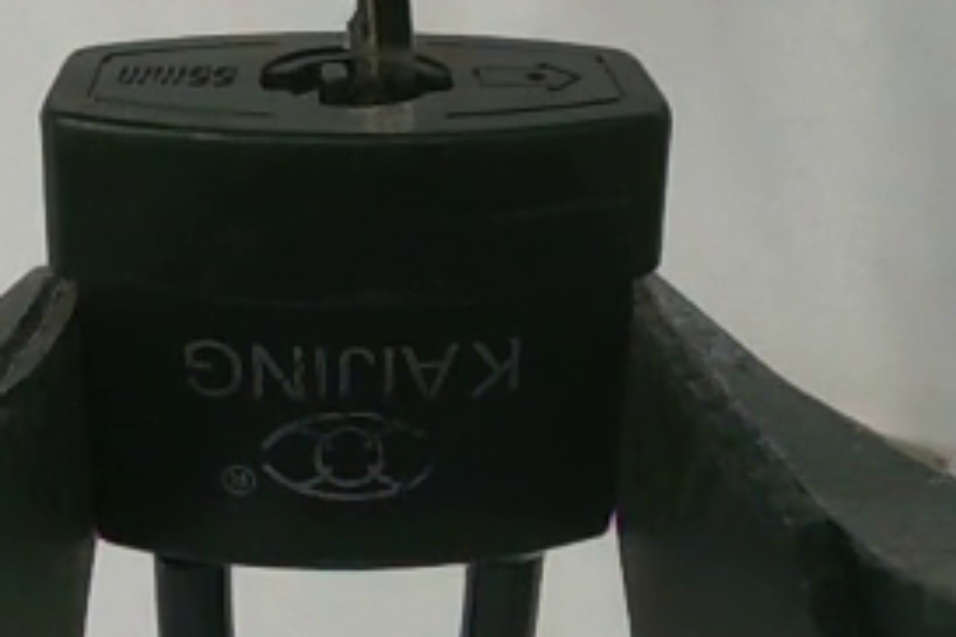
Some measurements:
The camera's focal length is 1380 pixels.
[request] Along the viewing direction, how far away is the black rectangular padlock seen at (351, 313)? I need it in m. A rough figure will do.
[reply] approx. 0.12 metres
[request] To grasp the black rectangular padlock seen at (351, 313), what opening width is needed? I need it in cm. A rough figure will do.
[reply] approx. 5 centimetres
